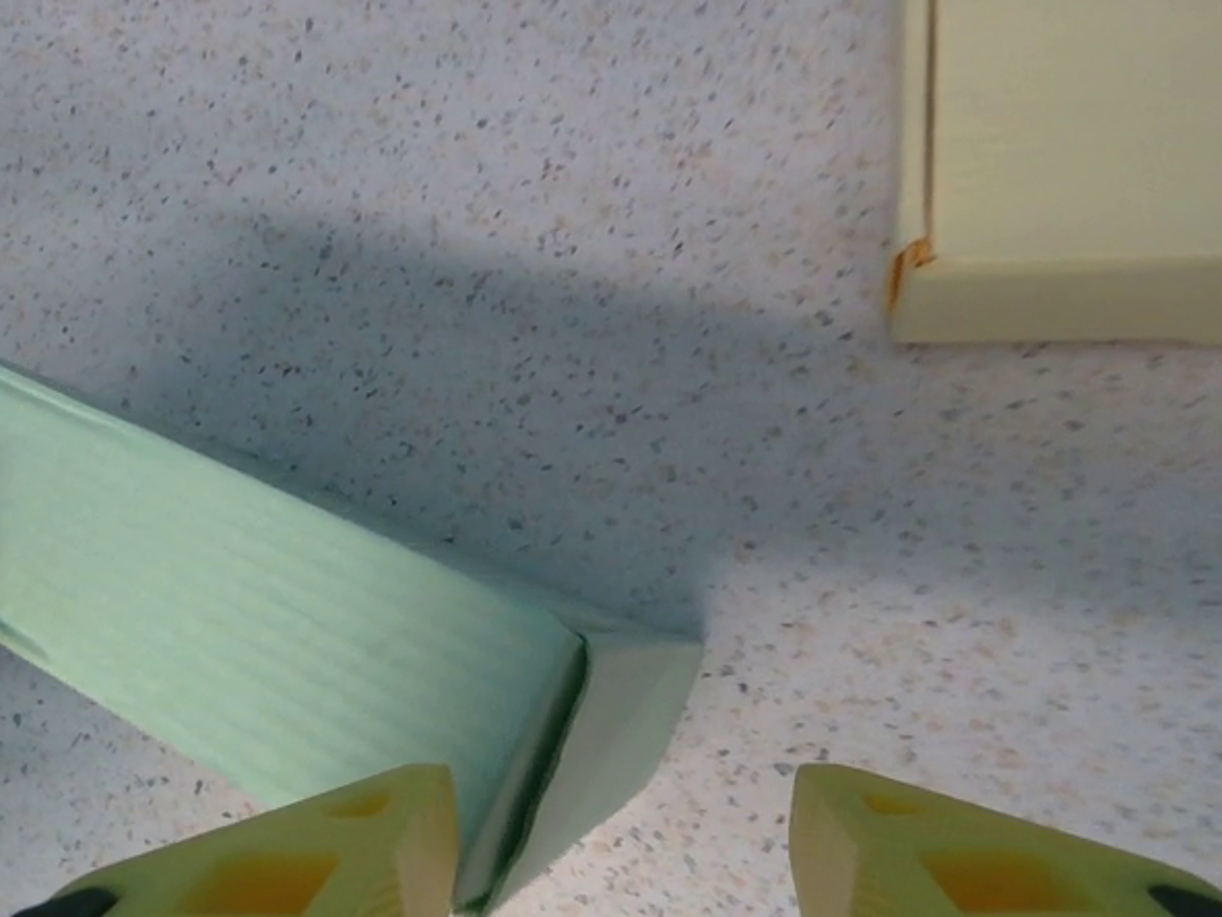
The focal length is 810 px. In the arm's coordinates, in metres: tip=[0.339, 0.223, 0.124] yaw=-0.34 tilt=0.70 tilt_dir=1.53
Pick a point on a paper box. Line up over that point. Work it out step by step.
Paper box: pixel (310, 649)
Spot straight below the gripper: (732, 733)
Gap right in the image: about -0.050 m
Gap up in the image: about 0.018 m
Image right, in the arm's axes = (cos(yaw), sin(yaw)) = (cos(-0.34), sin(-0.34)) = (0.943, -0.333)
Image up, in the arm's axes = (-sin(yaw), cos(yaw)) = (0.333, 0.943)
Move = gap right * image right + gap up * image up = -0.050 * (0.943, -0.333) + 0.018 * (0.333, 0.943) = (-0.041, 0.034) m
Goal = tip + move = (0.339, 0.223) + (-0.041, 0.034) = (0.298, 0.257) m
Distance to move = sqrt((-0.041)^2 + 0.034^2) = 0.053 m
Lined up before the move (within 0.02 m)? 0.053 >= 0.02, so no
